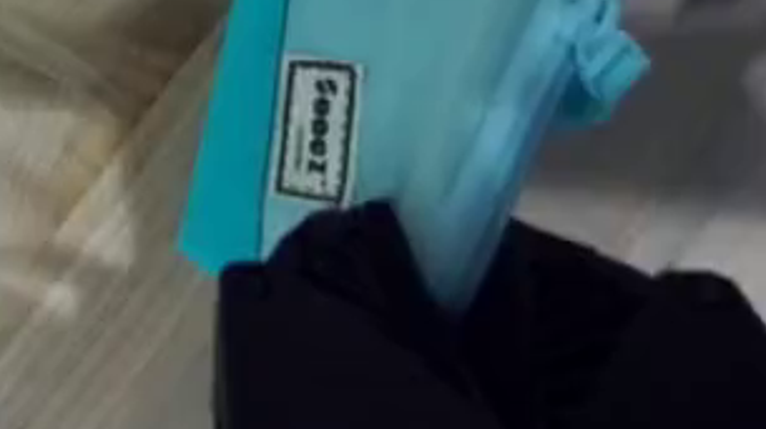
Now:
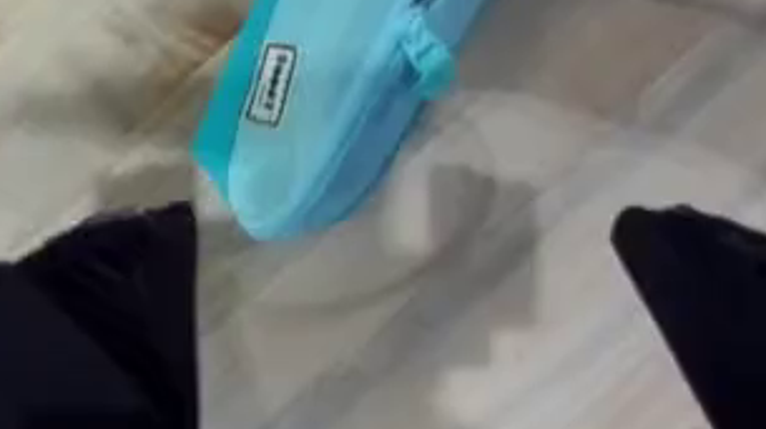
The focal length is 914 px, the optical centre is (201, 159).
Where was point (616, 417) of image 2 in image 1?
out of view
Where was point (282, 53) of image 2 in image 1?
[326, 78]
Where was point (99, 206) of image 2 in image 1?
[37, 352]
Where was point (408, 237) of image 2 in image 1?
hidden
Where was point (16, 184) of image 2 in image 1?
out of view
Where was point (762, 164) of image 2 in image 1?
out of view
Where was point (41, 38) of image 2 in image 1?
out of view
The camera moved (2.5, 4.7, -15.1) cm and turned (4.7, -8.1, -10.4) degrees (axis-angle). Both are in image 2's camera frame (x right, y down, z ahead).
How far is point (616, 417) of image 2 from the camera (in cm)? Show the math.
In image 1: out of view, so can't triangulate
Estimated depth ≈ 40.0 cm
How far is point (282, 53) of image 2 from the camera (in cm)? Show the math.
In image 1: (326, 78)
Lens distortion: small
Without the rotation = (326, 78) rotated by (-4.7, 8.1, 10.4) degrees = (466, 188)
Shift in x = 466 - 282 = 184 px
Pixels from centre = 466 - 201 = 265 px
Depth = (focal length * move right - pixels from centre * move ahead) / shift = (914 * 2.5 - 265 * (-15.1)) / 184 = (2285 - (-4001.5)) / 184 = 6286.5 / 184 = 34.2 cm
